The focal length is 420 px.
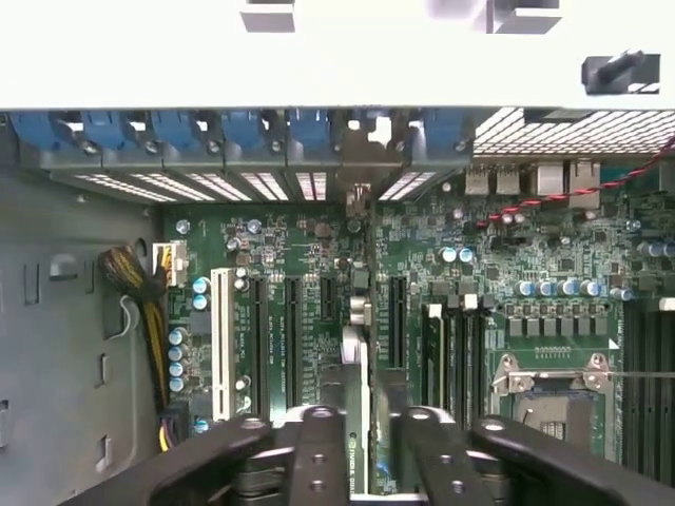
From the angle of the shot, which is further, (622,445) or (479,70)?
(622,445)

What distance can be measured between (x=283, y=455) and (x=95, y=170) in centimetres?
11.3

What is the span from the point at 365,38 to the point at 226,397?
0.659 feet

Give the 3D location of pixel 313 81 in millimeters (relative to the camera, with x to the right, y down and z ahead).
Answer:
(-5, -41, 96)

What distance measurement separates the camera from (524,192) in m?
0.23

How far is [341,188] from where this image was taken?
0.19m

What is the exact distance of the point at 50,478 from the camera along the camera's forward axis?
0.15m

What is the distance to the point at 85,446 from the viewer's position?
0.572 feet

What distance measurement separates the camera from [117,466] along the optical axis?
7.86 inches

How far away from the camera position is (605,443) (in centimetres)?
25.2

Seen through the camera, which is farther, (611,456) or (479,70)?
(611,456)

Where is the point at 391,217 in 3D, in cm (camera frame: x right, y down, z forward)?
(3.3, -2.4, 24.7)

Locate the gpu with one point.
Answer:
[359,357]

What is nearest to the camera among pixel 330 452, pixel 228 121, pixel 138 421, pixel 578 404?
pixel 330 452

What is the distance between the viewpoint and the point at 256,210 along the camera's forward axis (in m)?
0.24

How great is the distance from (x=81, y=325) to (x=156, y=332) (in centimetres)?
6.0

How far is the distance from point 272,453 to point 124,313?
146 mm

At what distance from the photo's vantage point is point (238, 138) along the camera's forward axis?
12.8cm
